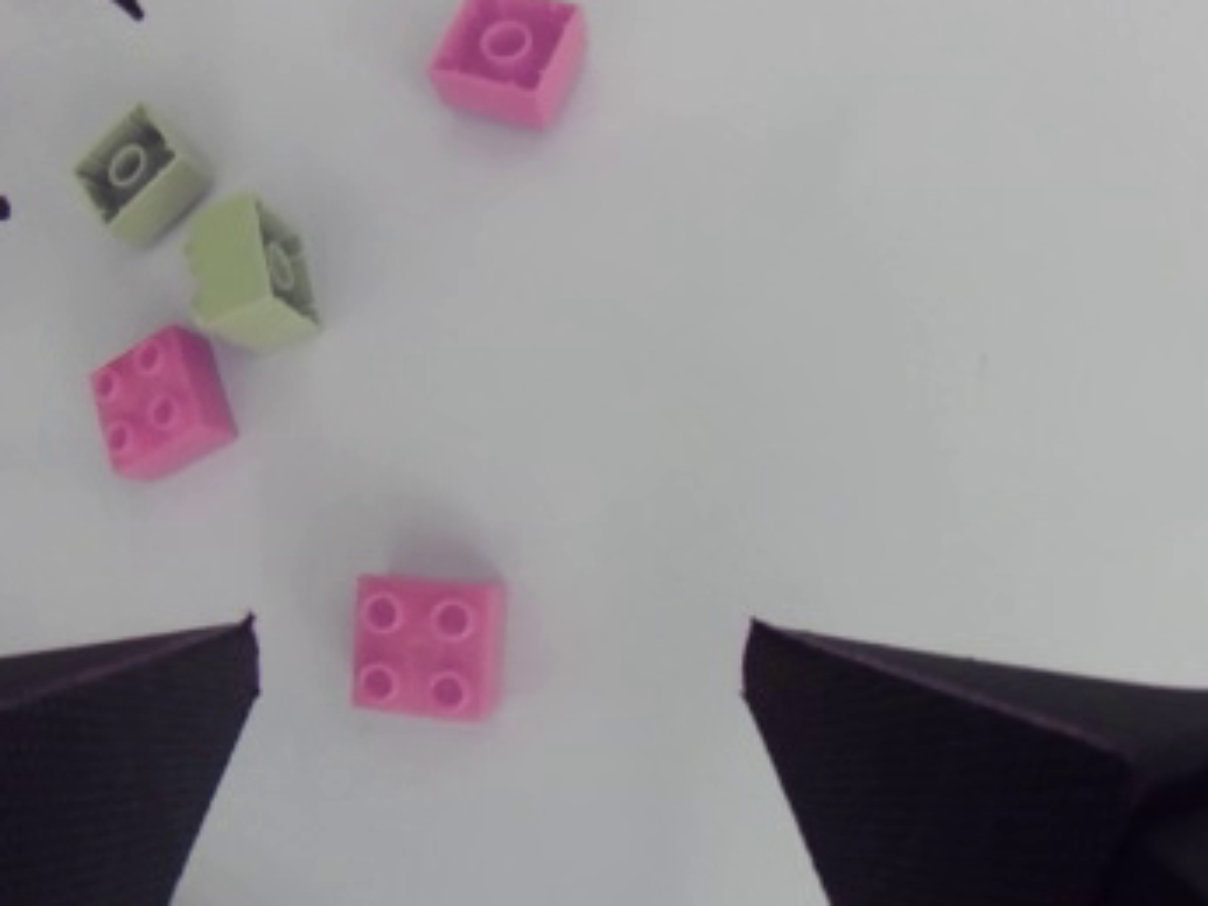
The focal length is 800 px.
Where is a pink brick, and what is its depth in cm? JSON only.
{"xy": [428, 620], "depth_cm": 17.1}
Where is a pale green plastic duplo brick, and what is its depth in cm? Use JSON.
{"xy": [141, 169], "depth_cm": 20.6}
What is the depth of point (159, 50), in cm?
23.5
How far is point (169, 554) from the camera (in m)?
0.21
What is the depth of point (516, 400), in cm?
19.4
